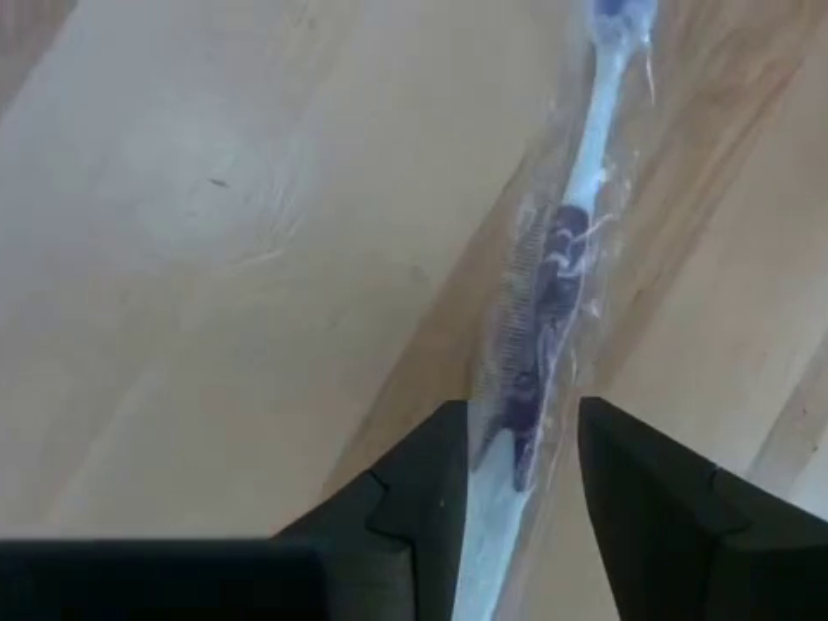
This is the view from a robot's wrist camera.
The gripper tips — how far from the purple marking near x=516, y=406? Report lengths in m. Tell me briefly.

0.014 m away.

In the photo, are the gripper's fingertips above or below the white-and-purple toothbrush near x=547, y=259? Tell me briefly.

In the photo, the gripper's fingertips are below the white-and-purple toothbrush near x=547, y=259.

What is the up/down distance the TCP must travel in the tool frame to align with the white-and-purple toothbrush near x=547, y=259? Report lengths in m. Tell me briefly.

Target offset 0.025 m up.

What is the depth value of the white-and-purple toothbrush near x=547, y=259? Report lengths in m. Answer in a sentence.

It's 0.123 m away.

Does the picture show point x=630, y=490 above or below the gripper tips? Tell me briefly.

Point x=630, y=490 appears below the gripper tips in the picture.

